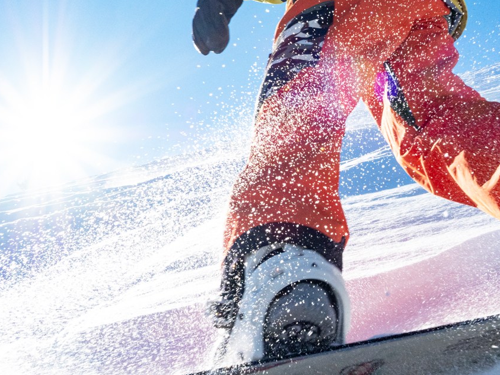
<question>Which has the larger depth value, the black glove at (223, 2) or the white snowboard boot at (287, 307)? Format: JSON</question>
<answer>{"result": "black glove"}</answer>
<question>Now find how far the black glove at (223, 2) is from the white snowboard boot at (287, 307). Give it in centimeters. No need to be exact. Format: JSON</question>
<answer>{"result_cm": 67}</answer>
